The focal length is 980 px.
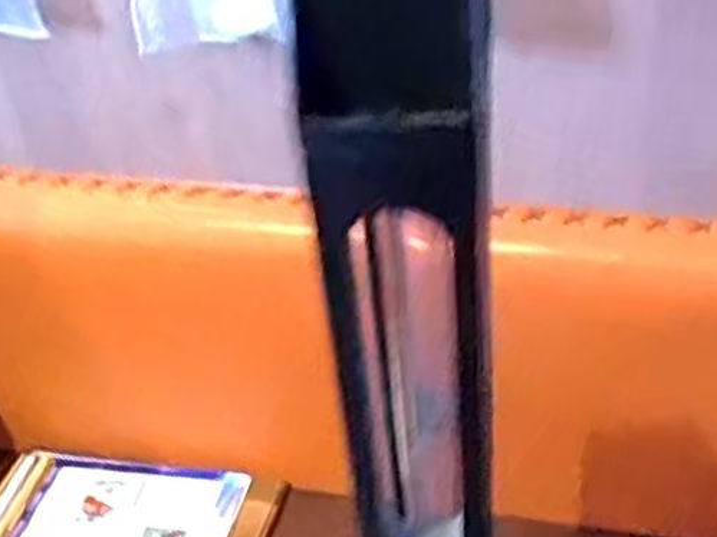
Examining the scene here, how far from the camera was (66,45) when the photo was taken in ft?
5.901

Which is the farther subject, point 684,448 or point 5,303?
point 5,303

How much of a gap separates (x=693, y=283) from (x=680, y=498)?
150 mm

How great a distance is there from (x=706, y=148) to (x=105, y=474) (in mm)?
1448

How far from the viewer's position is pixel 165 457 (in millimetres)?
640

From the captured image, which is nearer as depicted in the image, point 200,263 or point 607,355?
point 607,355

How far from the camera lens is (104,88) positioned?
1.872 m

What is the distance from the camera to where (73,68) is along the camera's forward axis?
1847 mm

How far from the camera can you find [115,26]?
1.752 metres

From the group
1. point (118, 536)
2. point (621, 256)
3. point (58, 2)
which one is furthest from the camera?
point (58, 2)

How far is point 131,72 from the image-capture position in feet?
5.978

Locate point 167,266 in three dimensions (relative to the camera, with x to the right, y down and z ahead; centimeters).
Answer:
(-10.7, 0.0, 56.1)

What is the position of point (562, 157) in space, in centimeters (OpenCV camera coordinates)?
(38.2, -20.5, 184.2)

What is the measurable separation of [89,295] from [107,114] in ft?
4.651

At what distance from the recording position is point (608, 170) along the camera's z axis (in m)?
1.860

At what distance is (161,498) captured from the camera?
2.038 ft

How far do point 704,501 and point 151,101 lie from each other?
1.515 meters

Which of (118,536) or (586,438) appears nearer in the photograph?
(586,438)

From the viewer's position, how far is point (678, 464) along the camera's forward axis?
53.3cm

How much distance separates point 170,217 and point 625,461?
28.9cm

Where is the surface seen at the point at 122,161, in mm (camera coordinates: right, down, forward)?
(-470, -210, 2024)

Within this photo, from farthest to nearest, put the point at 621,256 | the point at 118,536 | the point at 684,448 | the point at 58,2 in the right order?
the point at 58,2 → the point at 118,536 → the point at 684,448 → the point at 621,256

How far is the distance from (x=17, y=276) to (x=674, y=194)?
1.587 meters
